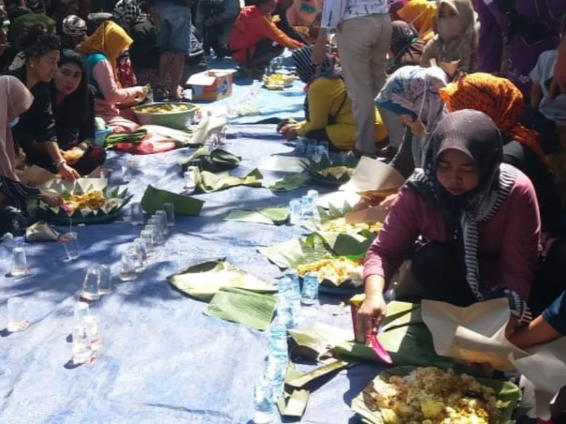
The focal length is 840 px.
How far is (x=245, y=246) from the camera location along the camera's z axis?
4.19m

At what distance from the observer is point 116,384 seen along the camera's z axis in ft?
9.35

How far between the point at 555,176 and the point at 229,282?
1478 millimetres

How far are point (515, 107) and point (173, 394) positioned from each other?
167 centimetres

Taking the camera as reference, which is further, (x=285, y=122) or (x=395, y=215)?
(x=285, y=122)

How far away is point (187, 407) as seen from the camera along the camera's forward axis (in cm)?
271

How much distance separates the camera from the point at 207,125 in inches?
242

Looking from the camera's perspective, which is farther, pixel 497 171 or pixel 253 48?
pixel 253 48

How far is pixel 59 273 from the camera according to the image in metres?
3.86

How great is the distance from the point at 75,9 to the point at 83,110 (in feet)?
8.73

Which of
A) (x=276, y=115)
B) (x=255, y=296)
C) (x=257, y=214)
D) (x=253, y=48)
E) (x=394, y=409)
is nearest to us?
(x=394, y=409)

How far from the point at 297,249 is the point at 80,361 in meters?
1.31

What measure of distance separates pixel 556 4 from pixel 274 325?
81.2 inches

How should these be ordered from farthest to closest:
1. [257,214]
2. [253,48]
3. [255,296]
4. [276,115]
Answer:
[253,48] → [276,115] → [257,214] → [255,296]

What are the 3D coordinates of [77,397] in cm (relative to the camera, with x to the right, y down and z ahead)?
(-68, 62, 277)

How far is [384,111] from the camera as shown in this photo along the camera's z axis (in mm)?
5482

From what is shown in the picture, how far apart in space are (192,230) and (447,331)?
7.07 ft

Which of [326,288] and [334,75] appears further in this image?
[334,75]

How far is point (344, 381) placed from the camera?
283cm

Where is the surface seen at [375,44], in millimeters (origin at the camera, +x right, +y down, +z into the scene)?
(630, -1141, 5670)

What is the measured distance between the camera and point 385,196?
3984 mm

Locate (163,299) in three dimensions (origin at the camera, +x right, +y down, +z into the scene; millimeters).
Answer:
(-510, 372, 3561)

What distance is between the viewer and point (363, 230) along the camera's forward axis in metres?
3.98
